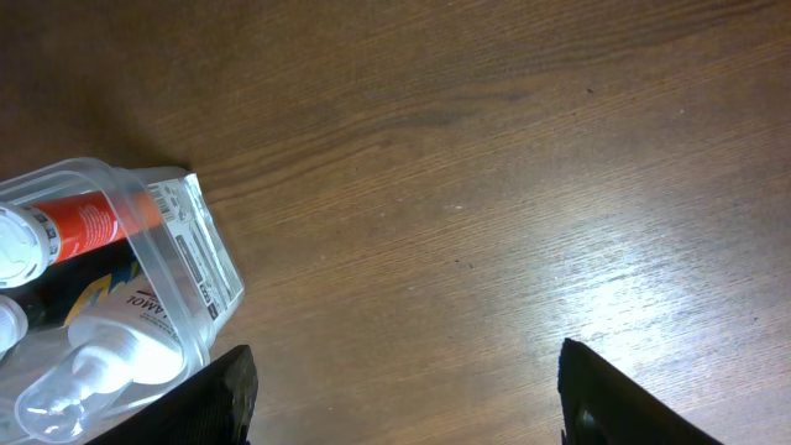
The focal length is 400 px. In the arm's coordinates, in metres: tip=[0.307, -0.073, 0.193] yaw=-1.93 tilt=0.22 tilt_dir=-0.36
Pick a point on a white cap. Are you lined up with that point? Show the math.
White cap: pixel (22, 234)
Where the gripper would land: (393, 212)
Offset right in the image ≈ -0.145 m
Offset up in the image ≈ 0.016 m, after correcting for the viewing angle (in raw pixels, the point is below the landing spot)
Image right, in the arm's axes = (cos(yaw), sin(yaw)) = (cos(-1.93), sin(-1.93)) = (-0.352, -0.936)
Image up, in the arm's axes = (-sin(yaw), cos(yaw)) = (0.936, -0.352)
Move = offset right × image right + offset up × image up = -0.145 × (-0.352, -0.936) + 0.016 × (0.936, -0.352) = (0.066, 0.130) m
New position = tip + move = (0.307, -0.073) + (0.066, 0.130) = (0.373, 0.057) m
Distance to move = √(0.066² + 0.130²) = 0.146 m
Lined up (within 0.02 m)? 0.146 ≥ 0.02, so no
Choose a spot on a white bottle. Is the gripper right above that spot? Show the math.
White bottle: pixel (121, 335)
Where the gripper would land: (393, 212)
Offset right in the image ≈ -0.141 m
Offset up in the image ≈ -0.048 m
Image right, in the arm's axes = (cos(yaw), sin(yaw)) = (cos(-1.93), sin(-1.93)) = (-0.352, -0.936)
Image up, in the arm's axes = (-sin(yaw), cos(yaw)) = (0.936, -0.352)
Move = offset right × image right + offset up × image up = -0.141 × (-0.352, -0.936) + (-0.048) × (0.936, -0.352) = (0.005, 0.149) m
New position = tip + move = (0.307, -0.073) + (0.005, 0.149) = (0.312, 0.076) m
Distance to move = √(0.005² + 0.149²) = 0.149 m
Lined up (within 0.02 m)? 0.149 ≥ 0.02, so no
